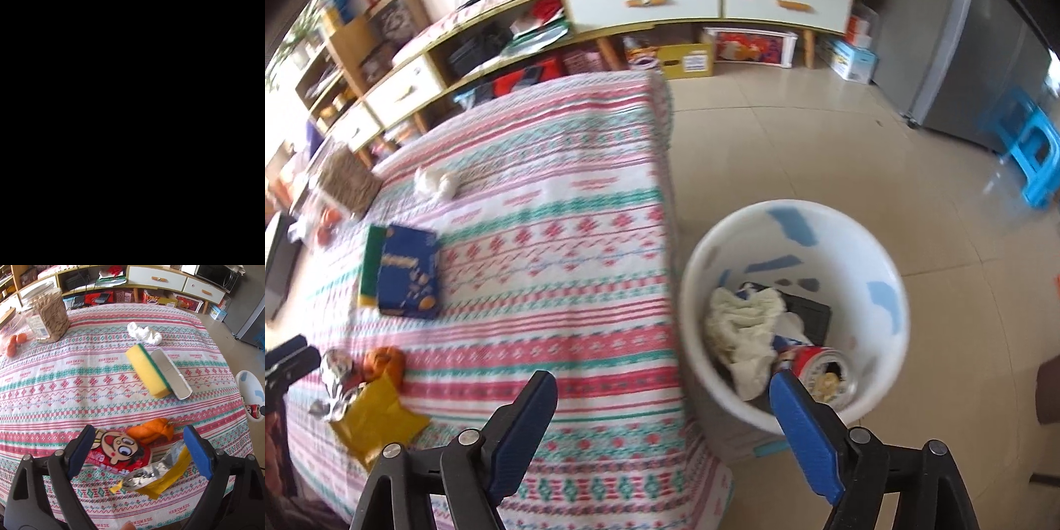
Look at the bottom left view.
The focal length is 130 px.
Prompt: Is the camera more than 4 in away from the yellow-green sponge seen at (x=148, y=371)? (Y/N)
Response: Y

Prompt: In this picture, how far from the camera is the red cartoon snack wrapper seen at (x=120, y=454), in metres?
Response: ~0.138 m

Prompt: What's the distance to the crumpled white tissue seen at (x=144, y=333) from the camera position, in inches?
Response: ~9.5 in

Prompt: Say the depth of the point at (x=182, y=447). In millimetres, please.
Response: ~142 mm

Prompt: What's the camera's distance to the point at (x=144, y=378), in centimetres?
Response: ~17.2 cm

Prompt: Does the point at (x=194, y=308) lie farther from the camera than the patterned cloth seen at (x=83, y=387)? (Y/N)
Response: Y

